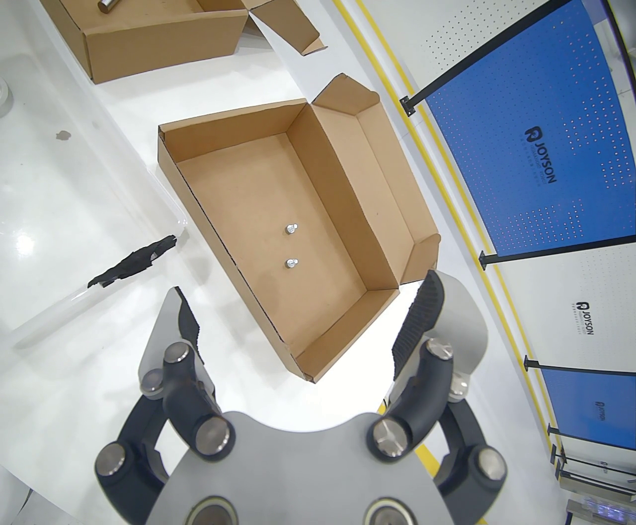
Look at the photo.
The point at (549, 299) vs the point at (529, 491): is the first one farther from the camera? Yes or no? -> no
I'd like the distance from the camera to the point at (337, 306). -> Its depth is about 39.9 centimetres.
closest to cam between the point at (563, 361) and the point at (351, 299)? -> Should be the point at (351, 299).
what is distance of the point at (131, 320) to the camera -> 25.6 centimetres from the camera.
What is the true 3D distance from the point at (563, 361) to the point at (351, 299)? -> They're about 315.6 centimetres apart.
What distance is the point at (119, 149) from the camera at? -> Approximately 26.5 centimetres.
